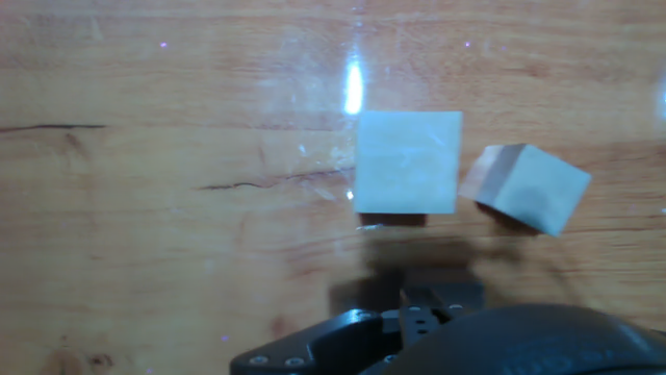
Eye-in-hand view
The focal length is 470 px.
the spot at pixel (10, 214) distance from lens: 46.2 cm
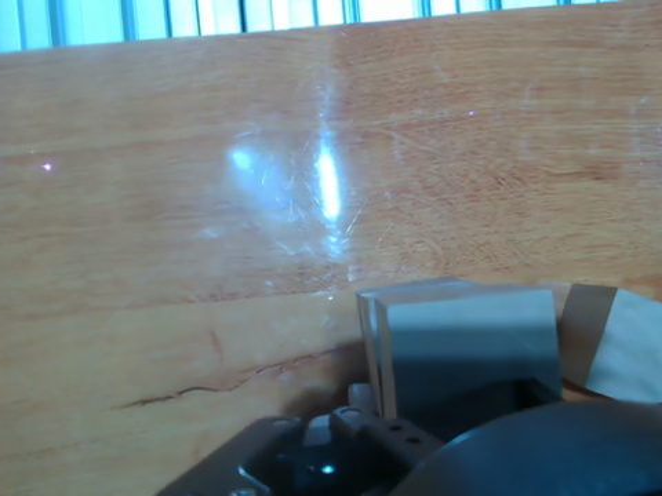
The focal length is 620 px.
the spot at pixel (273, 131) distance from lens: 39.1 cm
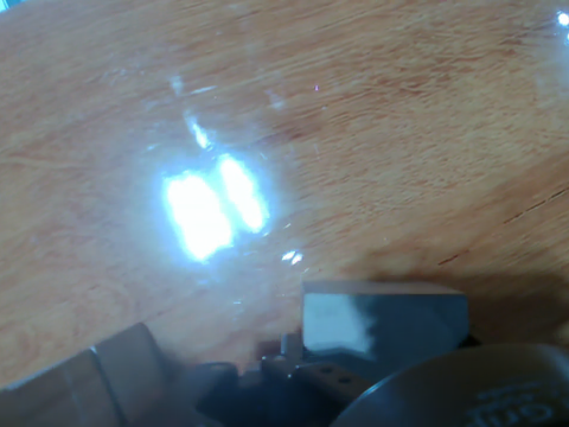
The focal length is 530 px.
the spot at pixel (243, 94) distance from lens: 25.8 cm
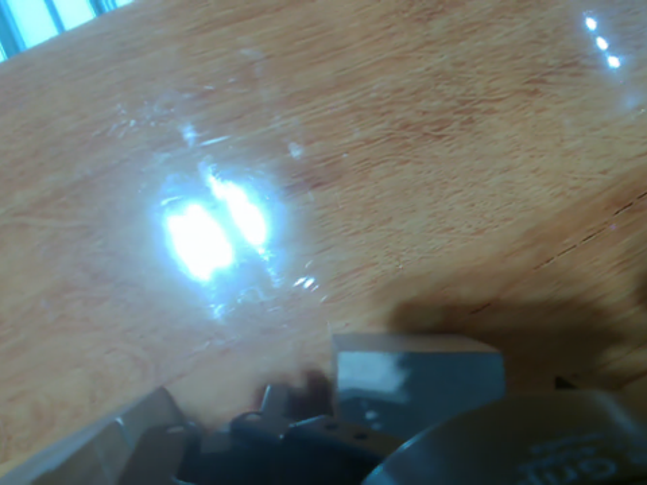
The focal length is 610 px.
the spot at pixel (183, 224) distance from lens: 27.7 cm
